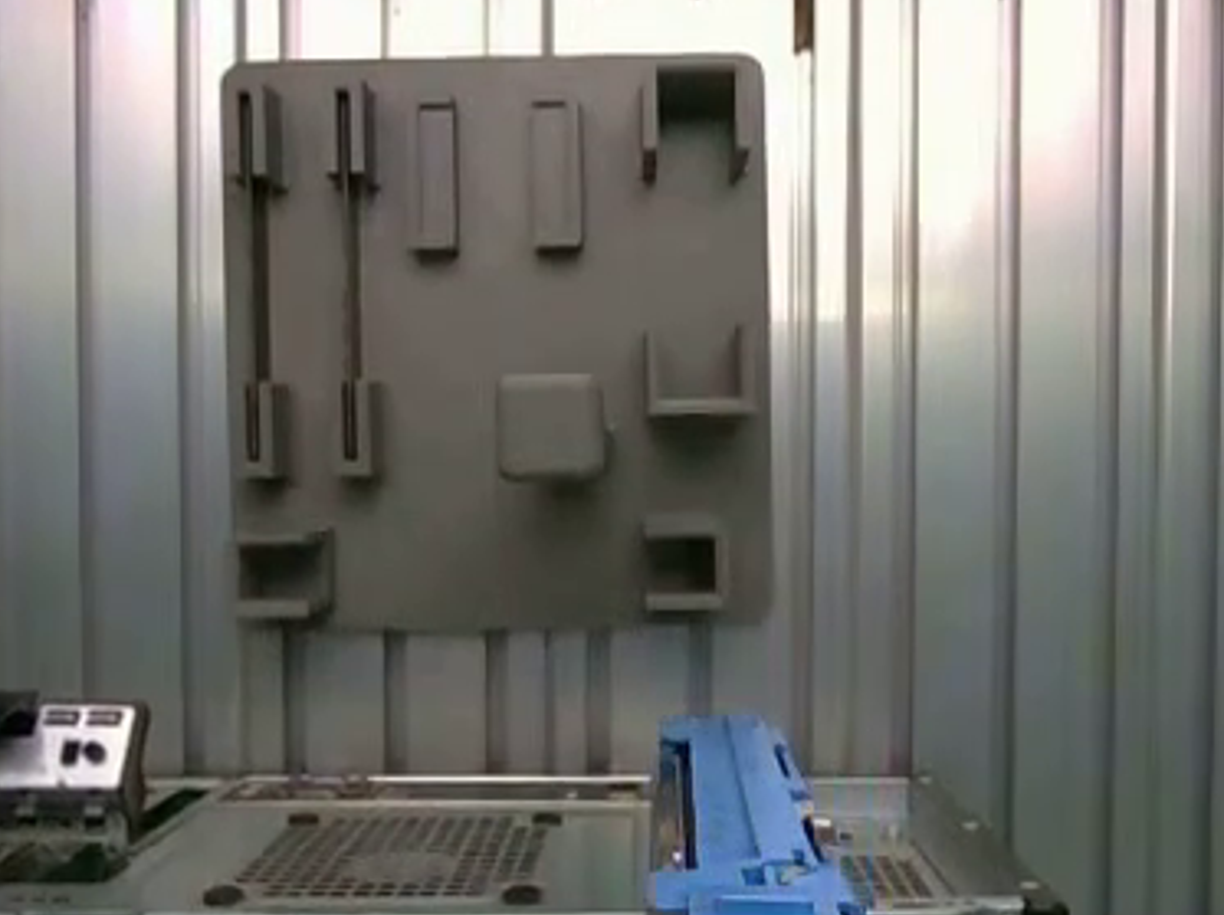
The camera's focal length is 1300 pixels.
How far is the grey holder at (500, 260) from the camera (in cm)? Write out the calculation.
Real size ≈ 21.5 cm
Edges: (492, 59), (504, 626)
Apparent size = sqrt((504 - 492)^2 + (626 - 59)^2) = 567 px
Depth = focal length * real size / apparent size = 1300 * 21.5 / 567 = 49.3 cm
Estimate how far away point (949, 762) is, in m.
0.508
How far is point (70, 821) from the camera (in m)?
0.380
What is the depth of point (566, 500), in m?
0.499
